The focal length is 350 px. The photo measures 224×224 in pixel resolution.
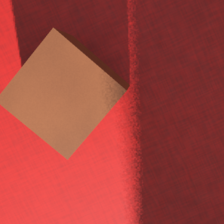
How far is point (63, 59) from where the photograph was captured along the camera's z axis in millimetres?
180

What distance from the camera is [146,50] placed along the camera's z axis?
223 mm

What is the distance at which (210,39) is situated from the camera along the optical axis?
219mm

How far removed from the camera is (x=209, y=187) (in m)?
0.231

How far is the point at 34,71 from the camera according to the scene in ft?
0.597

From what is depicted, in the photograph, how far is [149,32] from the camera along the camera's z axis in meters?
0.221

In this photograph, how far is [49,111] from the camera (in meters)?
0.184

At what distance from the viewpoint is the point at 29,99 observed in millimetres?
184
